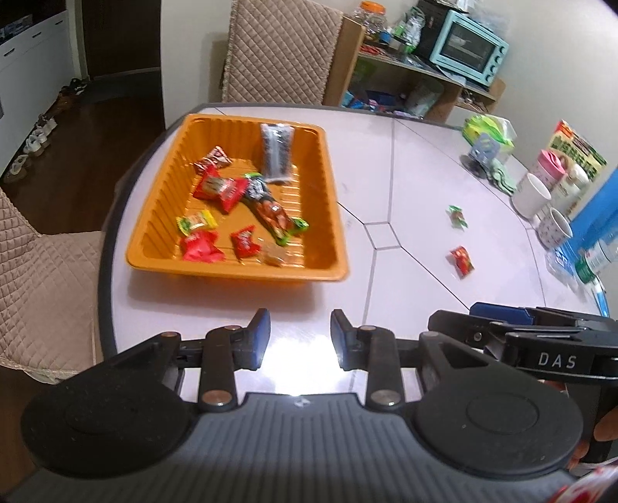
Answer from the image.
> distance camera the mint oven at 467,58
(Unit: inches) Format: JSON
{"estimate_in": 40.2}
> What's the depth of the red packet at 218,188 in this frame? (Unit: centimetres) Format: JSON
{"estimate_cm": 36.0}
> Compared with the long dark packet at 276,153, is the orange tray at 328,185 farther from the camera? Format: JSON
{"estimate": false}
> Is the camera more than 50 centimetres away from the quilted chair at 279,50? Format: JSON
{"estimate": true}
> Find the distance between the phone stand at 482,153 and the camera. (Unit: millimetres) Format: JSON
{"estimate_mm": 566}
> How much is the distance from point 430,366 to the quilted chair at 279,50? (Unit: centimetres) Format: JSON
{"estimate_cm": 120.1}
